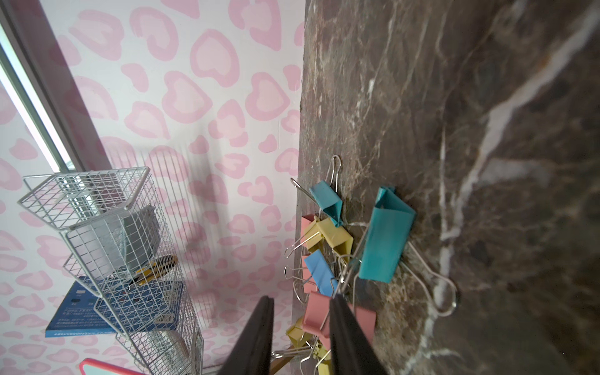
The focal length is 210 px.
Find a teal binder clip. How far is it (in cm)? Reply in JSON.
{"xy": [392, 216], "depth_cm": 10.9}
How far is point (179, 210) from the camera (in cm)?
44.4
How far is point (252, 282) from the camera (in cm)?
59.9
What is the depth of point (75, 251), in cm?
24.1
